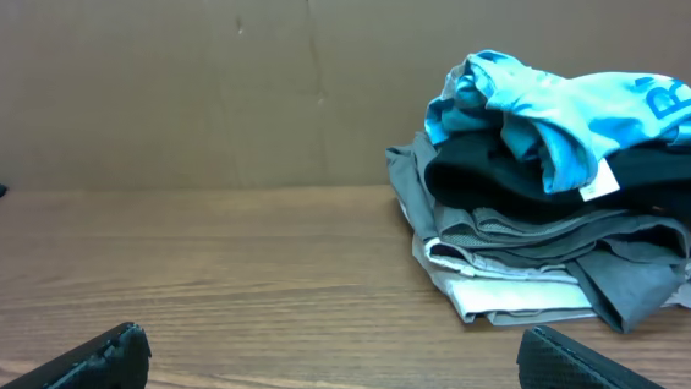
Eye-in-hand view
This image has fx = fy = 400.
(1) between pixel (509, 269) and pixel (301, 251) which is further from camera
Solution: pixel (301, 251)
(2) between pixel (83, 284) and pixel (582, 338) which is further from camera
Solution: pixel (83, 284)
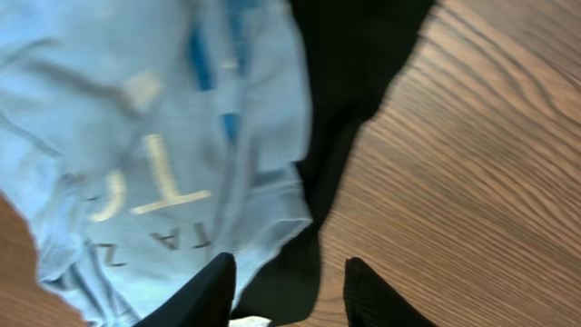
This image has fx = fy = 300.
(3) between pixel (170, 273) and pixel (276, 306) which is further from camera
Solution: pixel (276, 306)
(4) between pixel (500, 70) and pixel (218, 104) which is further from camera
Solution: pixel (500, 70)
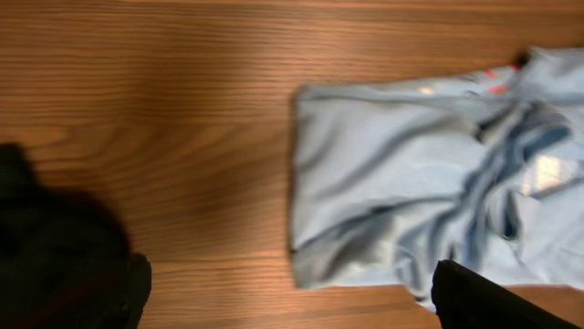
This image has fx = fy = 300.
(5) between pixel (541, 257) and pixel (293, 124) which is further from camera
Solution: pixel (541, 257)
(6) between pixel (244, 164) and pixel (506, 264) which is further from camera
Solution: pixel (506, 264)
